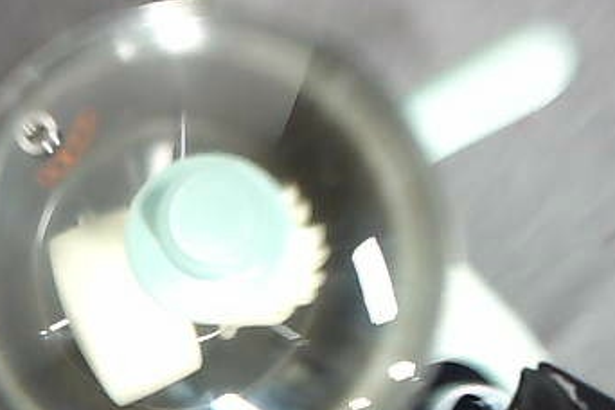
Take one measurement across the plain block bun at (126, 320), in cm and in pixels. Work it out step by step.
Actual span ≈ 6.0 cm
Edge pixels: (73, 227), (163, 385)
Apparent span = √((163 − 73)² + (385 − 227)²) = 182 px
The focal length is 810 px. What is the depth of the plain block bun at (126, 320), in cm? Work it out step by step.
Depth = focal length × actual span ÷ apparent span = 810 × 6.0 ÷ 182 = 26.7 cm
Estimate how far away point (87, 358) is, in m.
0.265
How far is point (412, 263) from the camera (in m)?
0.263
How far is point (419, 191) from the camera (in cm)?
26.3
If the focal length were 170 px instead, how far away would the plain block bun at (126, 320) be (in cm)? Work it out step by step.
Depth = focal length × actual span ÷ apparent span = 170 × 6.0 ÷ 182 = 5.6 cm
